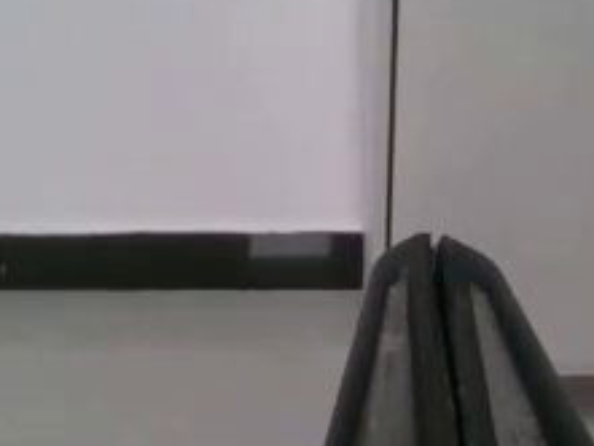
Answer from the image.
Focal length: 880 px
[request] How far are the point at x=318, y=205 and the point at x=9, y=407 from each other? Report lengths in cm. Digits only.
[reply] 31.4
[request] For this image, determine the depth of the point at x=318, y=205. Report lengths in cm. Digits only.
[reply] 79.9
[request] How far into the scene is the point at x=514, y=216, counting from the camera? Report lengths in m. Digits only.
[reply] 0.520
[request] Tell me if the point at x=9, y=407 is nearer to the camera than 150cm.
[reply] yes
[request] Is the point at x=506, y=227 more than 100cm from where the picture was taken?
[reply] no
